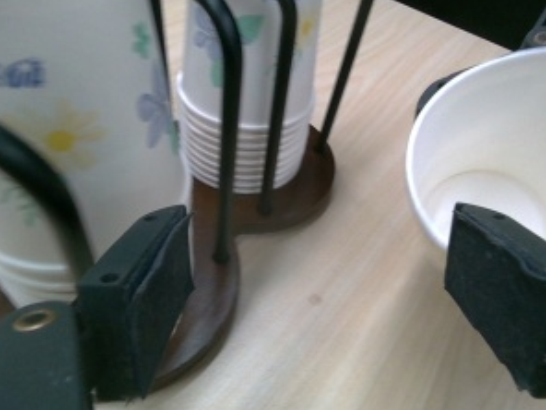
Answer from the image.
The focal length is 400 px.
The photo places the spot at pixel (535, 58) at a depth of 118 mm.
In terms of distance to the camera, between the spot at pixel (362, 135) and the spot at pixel (473, 72) the larger belongs to the spot at pixel (362, 135).
The vector from the spot at pixel (515, 366) to the spot at pixel (21, 41) has a length of 111 mm.
The camera sees the spot at pixel (408, 30) at a depth of 421 mm.
The spot at pixel (21, 41) appears at a camera distance of 77 mm.
The distance from the camera to the spot at pixel (52, 327) is 63 mm.
The distance between the camera and the spot at pixel (515, 366) comes out to 73 mm.
